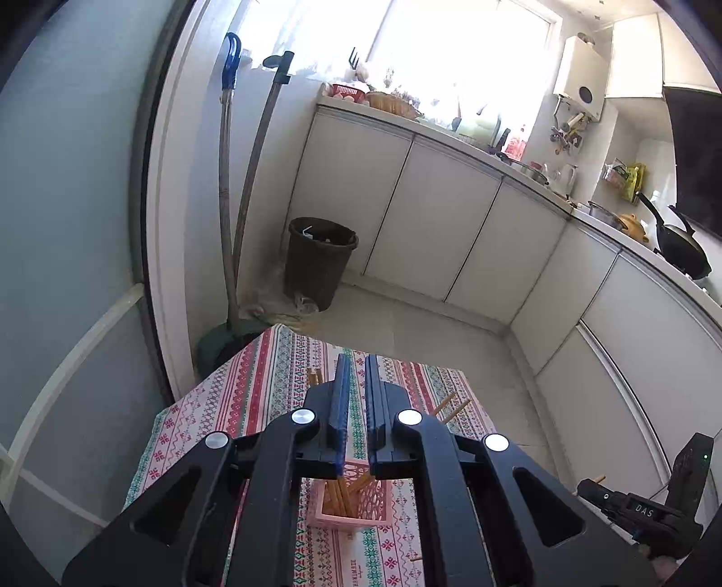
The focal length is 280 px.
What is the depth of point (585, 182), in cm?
116.2
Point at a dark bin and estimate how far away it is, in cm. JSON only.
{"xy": [317, 262], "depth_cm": 93.4}
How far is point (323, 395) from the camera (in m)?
0.096
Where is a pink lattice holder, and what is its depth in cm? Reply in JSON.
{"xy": [374, 498], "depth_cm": 25.8}
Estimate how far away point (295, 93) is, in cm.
68.4
